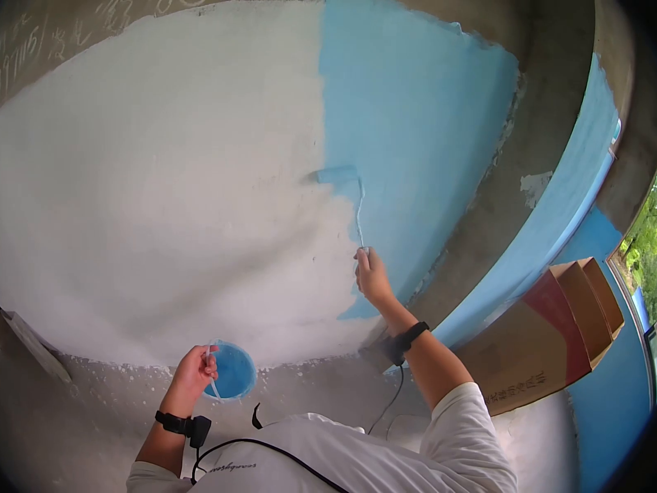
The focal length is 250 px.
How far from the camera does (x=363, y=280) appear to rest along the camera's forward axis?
513 mm

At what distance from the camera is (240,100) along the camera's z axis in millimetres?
380

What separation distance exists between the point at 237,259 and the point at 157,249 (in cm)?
22.8

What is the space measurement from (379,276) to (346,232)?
8.86 inches

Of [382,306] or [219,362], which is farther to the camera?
[219,362]

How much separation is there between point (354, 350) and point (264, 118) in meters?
1.51

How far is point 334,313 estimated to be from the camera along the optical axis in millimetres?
1065

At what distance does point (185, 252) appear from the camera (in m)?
0.60

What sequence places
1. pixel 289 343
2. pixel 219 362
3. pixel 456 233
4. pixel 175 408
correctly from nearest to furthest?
pixel 175 408 < pixel 219 362 < pixel 456 233 < pixel 289 343

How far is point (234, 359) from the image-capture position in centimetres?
62.6

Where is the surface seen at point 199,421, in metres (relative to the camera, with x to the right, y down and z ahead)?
(-0.232, 0.336, 0.348)

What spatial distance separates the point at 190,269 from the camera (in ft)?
2.16

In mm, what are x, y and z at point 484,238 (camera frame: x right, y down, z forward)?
(492, -19, 690)

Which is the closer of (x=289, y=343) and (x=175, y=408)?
(x=175, y=408)

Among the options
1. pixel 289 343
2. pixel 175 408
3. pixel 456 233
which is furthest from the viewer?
pixel 289 343

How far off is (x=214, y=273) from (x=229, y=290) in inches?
4.44

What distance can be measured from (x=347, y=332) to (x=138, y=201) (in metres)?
1.14

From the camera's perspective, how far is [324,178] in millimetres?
564

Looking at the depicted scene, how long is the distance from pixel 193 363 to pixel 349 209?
51.2 cm

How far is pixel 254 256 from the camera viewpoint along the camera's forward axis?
27.45 inches

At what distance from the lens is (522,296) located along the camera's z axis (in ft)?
3.71

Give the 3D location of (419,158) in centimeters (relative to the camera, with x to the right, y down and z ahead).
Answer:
(23.8, -22.1, 59.5)
